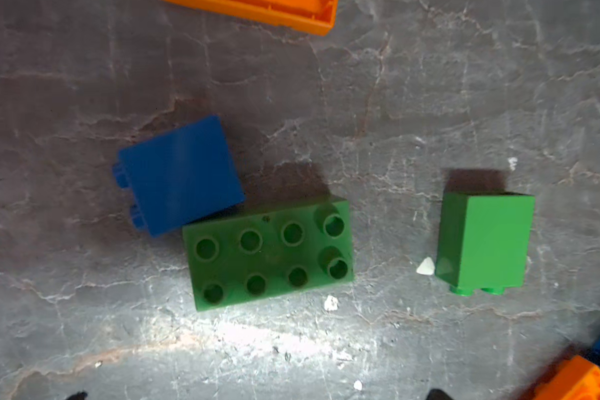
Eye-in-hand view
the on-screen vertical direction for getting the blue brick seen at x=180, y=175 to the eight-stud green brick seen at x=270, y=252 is down
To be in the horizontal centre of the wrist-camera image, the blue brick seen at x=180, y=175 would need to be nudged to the right.
